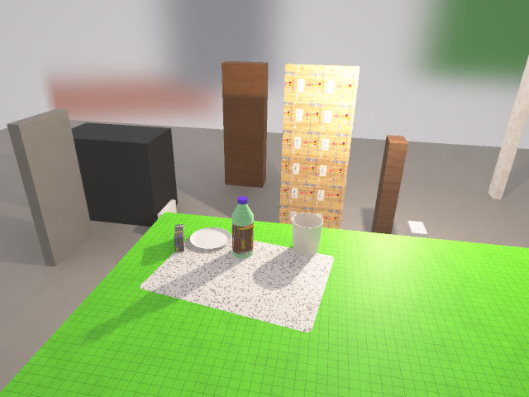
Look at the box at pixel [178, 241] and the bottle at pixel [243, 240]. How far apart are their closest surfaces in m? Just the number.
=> 0.152
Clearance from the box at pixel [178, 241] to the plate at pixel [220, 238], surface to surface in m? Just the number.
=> 0.018
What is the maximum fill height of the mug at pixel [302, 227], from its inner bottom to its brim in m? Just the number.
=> 0.097
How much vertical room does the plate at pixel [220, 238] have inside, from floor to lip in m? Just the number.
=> 0.008
